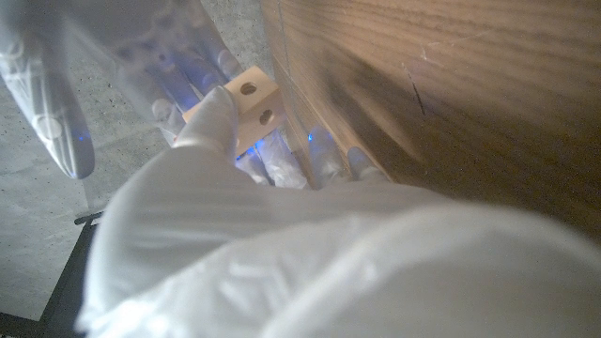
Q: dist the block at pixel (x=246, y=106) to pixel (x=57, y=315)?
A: Just about 840 millimeters.
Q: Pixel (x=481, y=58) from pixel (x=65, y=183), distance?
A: Straight line: 1051 millimeters.
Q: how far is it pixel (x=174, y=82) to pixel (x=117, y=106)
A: Around 612 millimeters.
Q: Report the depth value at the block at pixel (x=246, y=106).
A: Roughly 132 millimeters from the viewpoint.
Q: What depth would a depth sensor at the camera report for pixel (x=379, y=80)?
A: The camera is 174 millimeters from pixel (x=379, y=80).
